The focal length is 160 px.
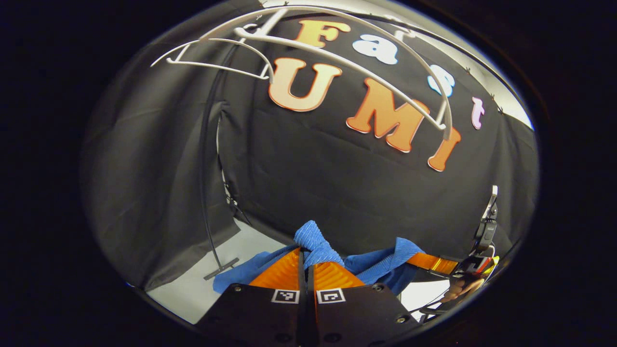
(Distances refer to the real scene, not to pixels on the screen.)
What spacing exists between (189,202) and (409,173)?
1.22 m

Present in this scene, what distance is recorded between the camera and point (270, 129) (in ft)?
2.51

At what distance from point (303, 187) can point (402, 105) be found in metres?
0.70

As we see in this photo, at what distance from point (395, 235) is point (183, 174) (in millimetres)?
1315

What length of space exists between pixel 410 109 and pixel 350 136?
0.33 metres

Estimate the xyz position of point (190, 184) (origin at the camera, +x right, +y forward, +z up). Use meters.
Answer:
(-0.664, 0.684, -0.057)

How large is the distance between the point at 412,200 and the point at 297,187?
2.152ft

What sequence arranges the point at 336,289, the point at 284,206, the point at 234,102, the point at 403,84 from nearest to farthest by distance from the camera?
1. the point at 336,289
2. the point at 403,84
3. the point at 234,102
4. the point at 284,206

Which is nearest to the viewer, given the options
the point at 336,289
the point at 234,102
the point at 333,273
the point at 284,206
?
the point at 336,289

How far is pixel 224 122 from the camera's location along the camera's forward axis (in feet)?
2.51

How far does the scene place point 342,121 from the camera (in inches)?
25.63

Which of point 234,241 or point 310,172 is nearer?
point 310,172

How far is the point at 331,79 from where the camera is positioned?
0.56 meters

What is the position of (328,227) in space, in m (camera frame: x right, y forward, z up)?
(0.132, 0.941, -0.380)

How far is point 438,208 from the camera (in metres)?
0.65

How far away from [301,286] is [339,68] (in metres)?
0.80

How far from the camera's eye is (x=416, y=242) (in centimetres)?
78.5

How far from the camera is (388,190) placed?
0.72m

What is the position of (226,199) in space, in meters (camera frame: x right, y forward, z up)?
(-0.611, 1.027, -0.206)

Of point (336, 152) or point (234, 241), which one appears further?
point (234, 241)

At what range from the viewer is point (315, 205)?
0.89 m

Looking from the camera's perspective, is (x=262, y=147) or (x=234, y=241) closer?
(x=262, y=147)

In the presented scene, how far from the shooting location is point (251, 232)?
44.36 inches
